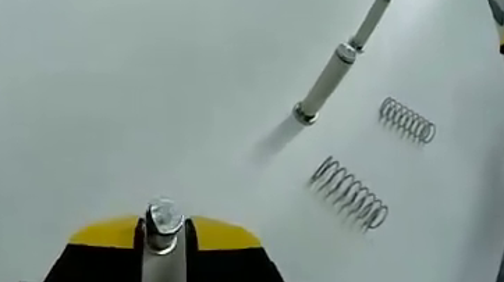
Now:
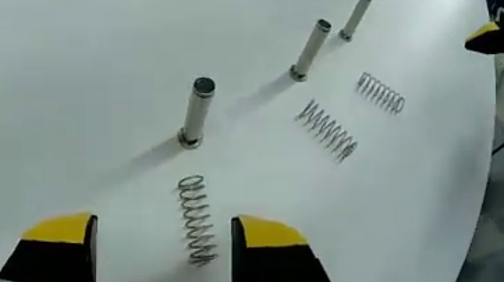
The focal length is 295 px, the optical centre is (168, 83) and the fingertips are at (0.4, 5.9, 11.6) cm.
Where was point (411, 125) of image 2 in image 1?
[441, 156]
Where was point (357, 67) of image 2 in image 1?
[376, 91]
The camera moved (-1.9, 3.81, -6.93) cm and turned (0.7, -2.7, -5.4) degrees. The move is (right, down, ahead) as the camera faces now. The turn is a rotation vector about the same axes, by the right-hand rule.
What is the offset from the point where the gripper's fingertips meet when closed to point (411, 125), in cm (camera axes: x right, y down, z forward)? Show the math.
In image 1: (441, 156)
Lens distortion: too large to triangulate
Depth by eye: about 21.0 cm
Right of the camera: about 23.3 cm
Down from the camera: about 4.0 cm
Offset = (right, down, depth) - fingertips = (23.3, 4.0, 21.0) - (0.4, 5.9, 11.6) = (22.9, -1.9, 9.4) cm
Between the fingers? no
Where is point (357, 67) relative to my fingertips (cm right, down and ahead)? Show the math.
In image 1: (376, 91)
Lens distortion: too large to triangulate
Depth by eye: about 25.2 cm
Right of the camera: about 18.9 cm
Down from the camera: about -1.7 cm
Offset = (right, down, depth) - fingertips = (18.9, -1.7, 25.2) - (0.4, 5.9, 11.6) = (18.5, -7.6, 13.6) cm
Between the fingers? no
